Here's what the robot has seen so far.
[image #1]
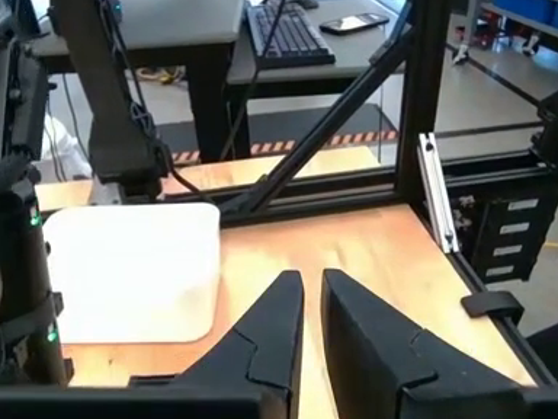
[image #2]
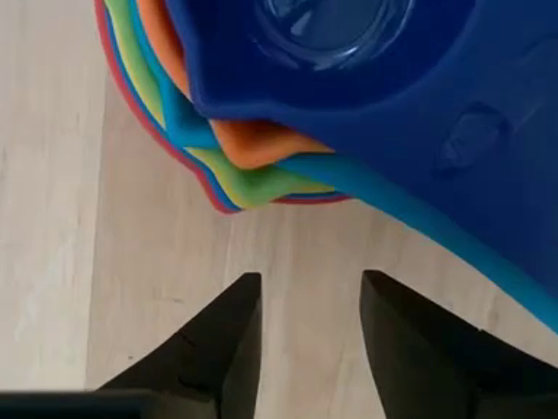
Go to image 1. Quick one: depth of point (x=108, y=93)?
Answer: The depth is 484 mm.
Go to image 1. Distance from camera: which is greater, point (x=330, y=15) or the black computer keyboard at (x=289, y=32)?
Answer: That's point (x=330, y=15).
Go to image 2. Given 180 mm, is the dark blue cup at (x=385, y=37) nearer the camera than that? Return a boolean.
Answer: True
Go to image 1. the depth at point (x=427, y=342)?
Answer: Estimated at 70 mm.
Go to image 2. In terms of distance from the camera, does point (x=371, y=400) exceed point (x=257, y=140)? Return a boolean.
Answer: True
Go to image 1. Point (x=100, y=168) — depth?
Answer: I'd say 552 mm.
